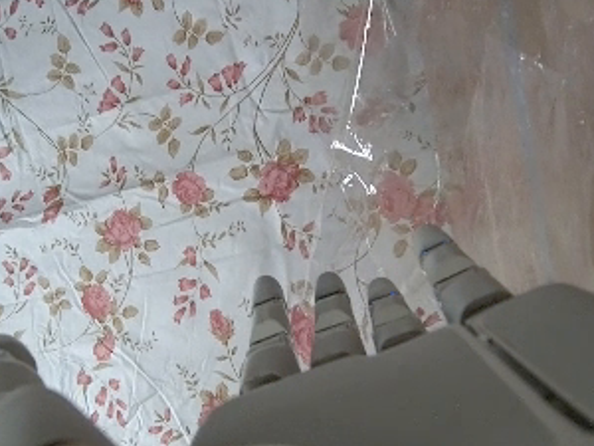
(1) Estimate how far from the lens point (175, 339) is.
Solution: 61.9 cm
(2) Looking at this photo, is point (490, 179) or point (395, 20) farther from where the picture was taken?
Solution: point (395, 20)
(3) camera to point (193, 345) distance pls
Solution: 61.5 cm
(4) Calculate the distance from point (189, 22) to point (175, 339).
Solution: 41.5 cm
(5) Measure how far point (490, 179) and point (264, 119) are from each other.
Solution: 32.5 cm
(6) Is point (189, 22) in excess of 50 cm from the lens? (yes/no)
Solution: yes
